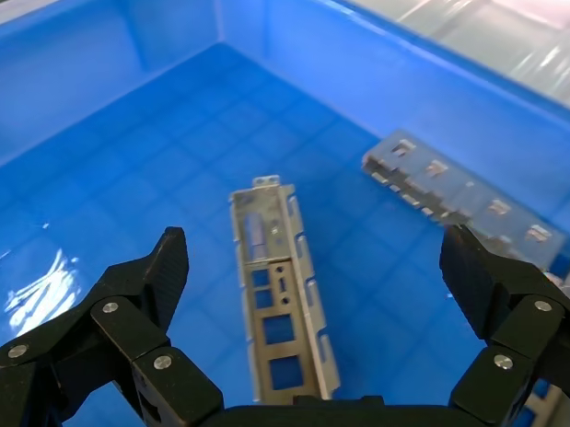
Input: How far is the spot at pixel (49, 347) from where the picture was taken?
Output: Around 9.2 cm
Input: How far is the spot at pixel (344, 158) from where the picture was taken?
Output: Around 27.0 cm
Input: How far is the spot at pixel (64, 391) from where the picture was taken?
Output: Around 9.7 cm
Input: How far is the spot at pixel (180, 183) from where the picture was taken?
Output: Around 26.1 cm
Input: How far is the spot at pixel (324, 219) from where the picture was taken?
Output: Around 24.2 cm
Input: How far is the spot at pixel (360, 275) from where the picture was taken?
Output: Around 22.0 cm
